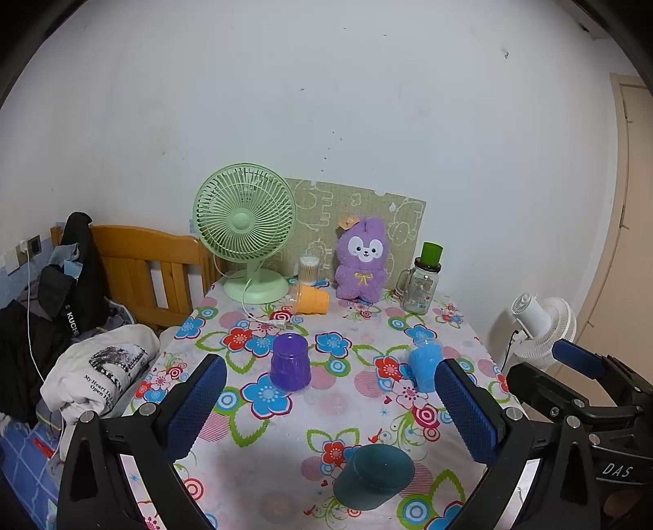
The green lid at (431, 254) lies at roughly 57.7 centimetres from the camera.
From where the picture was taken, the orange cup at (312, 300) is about 54.9 centimetres away.
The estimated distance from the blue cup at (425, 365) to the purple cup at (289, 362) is 22.7 centimetres.
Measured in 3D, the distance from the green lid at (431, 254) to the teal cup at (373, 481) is 52.3 centimetres.
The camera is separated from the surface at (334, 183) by 62.9 centimetres.
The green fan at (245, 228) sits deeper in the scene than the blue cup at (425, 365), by 6.6 centimetres.
